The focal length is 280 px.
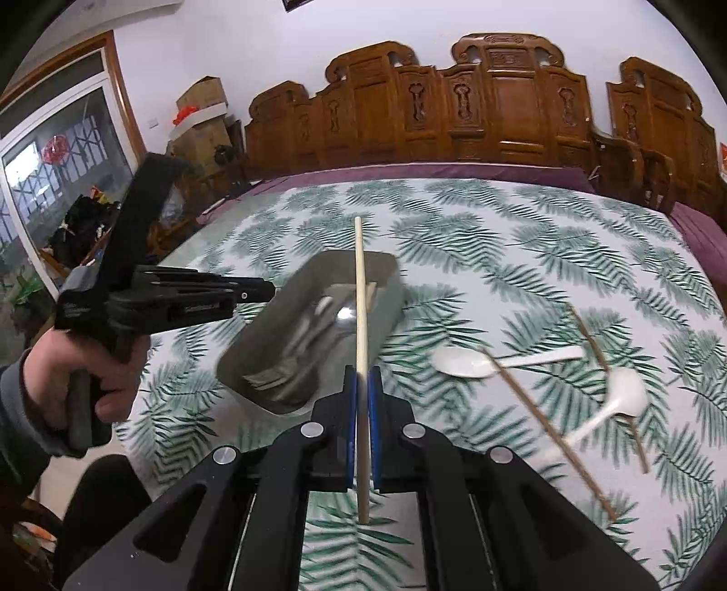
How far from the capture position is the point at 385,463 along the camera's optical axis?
7.0 cm

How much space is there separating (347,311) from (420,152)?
1.16 metres

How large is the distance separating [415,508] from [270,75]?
2.12 meters

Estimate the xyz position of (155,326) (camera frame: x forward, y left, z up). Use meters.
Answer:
(0.127, 0.117, -0.011)

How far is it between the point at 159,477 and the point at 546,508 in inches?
13.49

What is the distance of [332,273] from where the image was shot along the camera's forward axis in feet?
1.21

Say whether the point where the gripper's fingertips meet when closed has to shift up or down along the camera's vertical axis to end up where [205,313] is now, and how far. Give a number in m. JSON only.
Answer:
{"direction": "up", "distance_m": 0.032}

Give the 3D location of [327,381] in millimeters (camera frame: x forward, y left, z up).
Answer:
(263, 33, -71)

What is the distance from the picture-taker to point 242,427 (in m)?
0.24

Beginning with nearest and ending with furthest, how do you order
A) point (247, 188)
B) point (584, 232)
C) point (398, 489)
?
point (398, 489)
point (584, 232)
point (247, 188)

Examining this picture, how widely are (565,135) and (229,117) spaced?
2230mm

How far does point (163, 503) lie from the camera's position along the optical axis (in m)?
0.04

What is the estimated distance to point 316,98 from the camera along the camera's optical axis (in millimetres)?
1271

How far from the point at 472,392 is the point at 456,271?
0.575 feet

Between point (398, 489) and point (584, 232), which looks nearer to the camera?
point (398, 489)

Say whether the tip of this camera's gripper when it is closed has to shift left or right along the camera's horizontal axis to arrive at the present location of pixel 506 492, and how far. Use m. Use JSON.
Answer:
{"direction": "right", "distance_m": 0.034}

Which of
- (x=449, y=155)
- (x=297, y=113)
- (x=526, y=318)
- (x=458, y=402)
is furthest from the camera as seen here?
(x=297, y=113)

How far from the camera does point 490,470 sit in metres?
0.06

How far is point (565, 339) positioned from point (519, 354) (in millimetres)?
58

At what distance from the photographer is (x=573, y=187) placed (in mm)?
712

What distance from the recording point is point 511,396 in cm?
20.6

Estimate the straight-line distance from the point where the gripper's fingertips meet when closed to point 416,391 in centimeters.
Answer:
12.3

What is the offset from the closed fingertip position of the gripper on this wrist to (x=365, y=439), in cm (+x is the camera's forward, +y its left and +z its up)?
(-2.2, 0.0, -1.9)

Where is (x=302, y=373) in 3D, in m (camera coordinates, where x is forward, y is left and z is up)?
(0.277, 0.060, -0.069)

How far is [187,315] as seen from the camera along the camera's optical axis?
146mm

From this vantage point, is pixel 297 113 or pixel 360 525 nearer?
pixel 360 525
